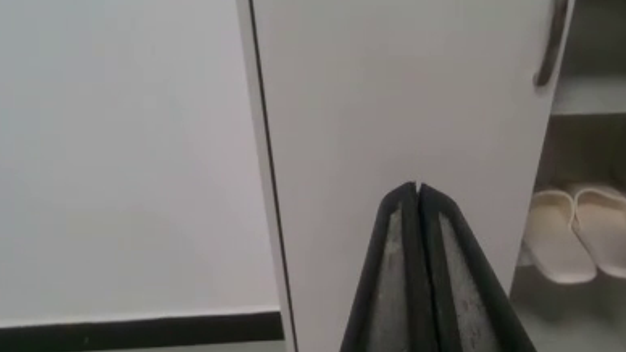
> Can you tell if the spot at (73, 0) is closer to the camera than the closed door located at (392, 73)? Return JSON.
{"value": false}
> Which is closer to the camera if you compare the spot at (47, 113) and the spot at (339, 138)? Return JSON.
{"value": "spot at (339, 138)"}
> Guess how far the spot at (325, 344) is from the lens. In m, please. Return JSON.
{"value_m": 0.569}
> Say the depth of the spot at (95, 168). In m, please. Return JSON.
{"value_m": 0.775}
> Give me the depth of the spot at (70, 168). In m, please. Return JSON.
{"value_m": 0.776}
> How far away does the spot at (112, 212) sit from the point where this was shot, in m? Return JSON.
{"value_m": 0.811}
